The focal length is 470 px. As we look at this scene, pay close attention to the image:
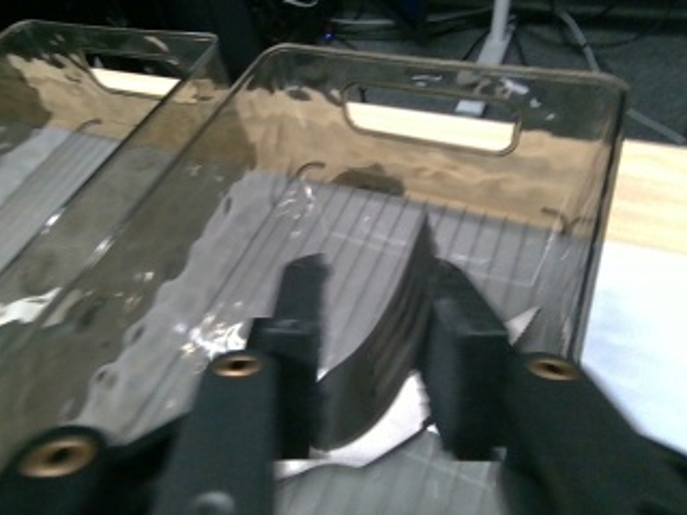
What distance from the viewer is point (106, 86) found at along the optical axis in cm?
30.1

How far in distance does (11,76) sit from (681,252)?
39.2 cm

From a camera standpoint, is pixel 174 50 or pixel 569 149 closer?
pixel 569 149

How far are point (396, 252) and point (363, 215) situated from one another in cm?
3.0

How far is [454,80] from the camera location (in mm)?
198

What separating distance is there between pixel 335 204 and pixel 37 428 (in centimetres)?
16.9

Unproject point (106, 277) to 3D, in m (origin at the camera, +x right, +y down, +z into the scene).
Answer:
(-0.086, 0.007, 0.165)

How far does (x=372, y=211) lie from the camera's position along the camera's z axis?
0.25 metres

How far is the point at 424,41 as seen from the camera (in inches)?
60.33

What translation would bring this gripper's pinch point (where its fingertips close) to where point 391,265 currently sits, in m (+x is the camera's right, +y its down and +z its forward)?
(0.020, -0.003, 0.117)

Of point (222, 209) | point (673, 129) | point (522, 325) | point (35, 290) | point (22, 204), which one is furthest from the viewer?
point (673, 129)

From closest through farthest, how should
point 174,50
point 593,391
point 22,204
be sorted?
point 593,391 → point 174,50 → point 22,204

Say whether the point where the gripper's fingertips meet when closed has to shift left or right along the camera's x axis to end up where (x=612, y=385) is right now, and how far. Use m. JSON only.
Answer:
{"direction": "right", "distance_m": 0.100}

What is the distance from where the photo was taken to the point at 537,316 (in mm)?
202

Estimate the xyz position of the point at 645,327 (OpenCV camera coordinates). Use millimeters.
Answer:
(122, 28, 194)

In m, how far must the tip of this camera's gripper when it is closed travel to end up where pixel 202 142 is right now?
0.12

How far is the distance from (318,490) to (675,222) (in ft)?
0.65

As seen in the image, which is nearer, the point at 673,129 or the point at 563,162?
the point at 563,162

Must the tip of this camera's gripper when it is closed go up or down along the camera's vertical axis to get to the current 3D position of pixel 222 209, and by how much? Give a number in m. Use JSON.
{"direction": "up", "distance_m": 0.030}

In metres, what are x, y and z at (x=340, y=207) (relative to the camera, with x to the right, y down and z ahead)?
(-0.002, -0.028, 0.256)

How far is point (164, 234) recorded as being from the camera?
188 mm

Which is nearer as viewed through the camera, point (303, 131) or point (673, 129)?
point (303, 131)

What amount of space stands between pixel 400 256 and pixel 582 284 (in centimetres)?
11.1

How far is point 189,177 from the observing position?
194 millimetres

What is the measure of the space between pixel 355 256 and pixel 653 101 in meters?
1.32

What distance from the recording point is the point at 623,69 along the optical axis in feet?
4.27

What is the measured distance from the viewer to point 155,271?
189mm
